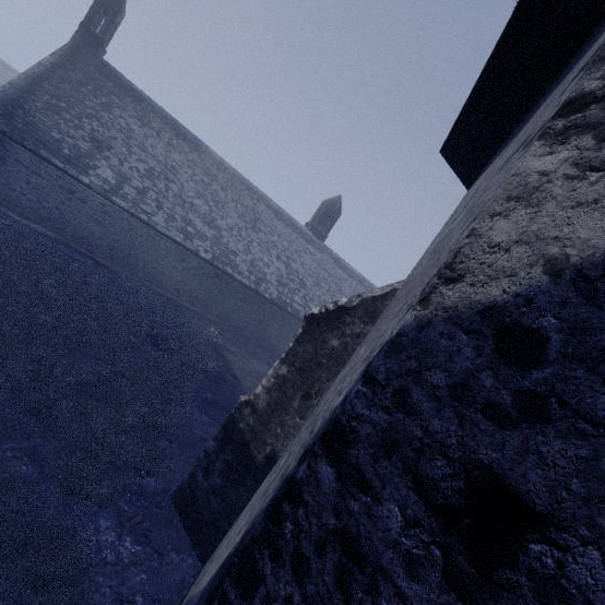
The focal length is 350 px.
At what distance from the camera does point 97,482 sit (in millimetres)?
4939

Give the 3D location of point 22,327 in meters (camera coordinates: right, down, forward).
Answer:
(-5.84, 0.52, 6.93)

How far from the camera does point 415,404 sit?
168 cm

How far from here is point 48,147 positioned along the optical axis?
15.9 m

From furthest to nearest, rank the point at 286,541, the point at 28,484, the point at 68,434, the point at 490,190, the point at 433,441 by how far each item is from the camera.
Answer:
the point at 68,434 > the point at 28,484 > the point at 490,190 > the point at 286,541 > the point at 433,441

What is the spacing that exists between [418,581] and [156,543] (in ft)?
16.6

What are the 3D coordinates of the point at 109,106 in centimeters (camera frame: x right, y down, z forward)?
(-1080, -1087, 1953)

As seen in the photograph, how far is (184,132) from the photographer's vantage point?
2336 cm

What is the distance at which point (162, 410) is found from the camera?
7555mm

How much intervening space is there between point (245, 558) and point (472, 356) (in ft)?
5.56

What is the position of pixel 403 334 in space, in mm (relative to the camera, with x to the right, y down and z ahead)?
(548, 182, 1944)

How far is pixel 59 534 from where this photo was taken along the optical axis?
3.70 m

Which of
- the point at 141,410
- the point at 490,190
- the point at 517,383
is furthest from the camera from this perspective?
the point at 141,410

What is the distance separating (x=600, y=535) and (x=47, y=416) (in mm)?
6991

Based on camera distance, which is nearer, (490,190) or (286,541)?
(286,541)

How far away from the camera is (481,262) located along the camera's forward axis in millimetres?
1825

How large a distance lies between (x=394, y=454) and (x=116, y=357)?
8496 millimetres

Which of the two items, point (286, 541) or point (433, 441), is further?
point (286, 541)

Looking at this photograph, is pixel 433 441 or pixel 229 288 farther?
pixel 229 288

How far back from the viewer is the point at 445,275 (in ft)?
6.38

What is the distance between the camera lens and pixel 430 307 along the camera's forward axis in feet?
6.25

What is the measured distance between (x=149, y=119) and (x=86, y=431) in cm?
2150

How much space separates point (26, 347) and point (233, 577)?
6943 millimetres
